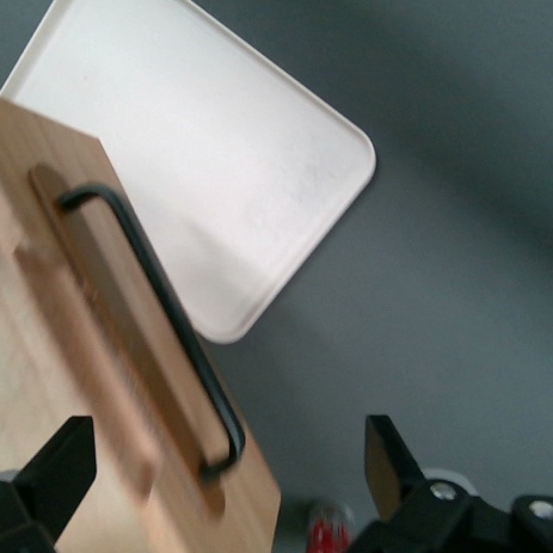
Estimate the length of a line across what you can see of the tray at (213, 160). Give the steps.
Real span: about 38.2 cm
Opposite edges: (34, 34), (310, 254)
Span in pixels = sqrt((310 - 34)^2 + (254 - 34)^2) = 353 px
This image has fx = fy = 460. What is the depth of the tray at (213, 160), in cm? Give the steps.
Distance from the camera = focal length * real span / span in pixels = 460 * 38.2 / 353 = 49.8 cm
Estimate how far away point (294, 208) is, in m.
0.481
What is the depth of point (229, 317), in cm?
50.6
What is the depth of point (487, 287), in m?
0.459
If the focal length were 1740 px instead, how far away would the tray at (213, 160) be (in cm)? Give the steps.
Distance from the camera = focal length * real span / span in pixels = 1740 * 38.2 / 353 = 188.3 cm
